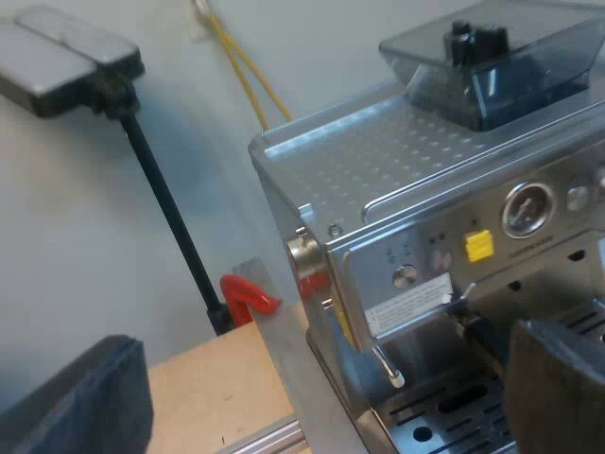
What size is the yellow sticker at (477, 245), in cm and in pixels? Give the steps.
Real size ≈ 2.2 cm
Edges: (465, 249), (493, 242)
Size in pixels = sqrt((493 - 465)^2 + (249 - 242)^2) = 29 px
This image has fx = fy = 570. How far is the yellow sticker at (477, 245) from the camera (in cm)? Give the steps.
Distance = focal length * real size / size in pixels = 570 * 2.2 / 29 = 43.2 cm
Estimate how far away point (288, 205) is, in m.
0.460
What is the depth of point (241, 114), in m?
1.198
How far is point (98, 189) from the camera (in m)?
1.191
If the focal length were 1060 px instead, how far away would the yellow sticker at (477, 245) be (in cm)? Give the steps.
Distance = focal length * real size / size in pixels = 1060 * 2.2 / 29 = 80.4 cm
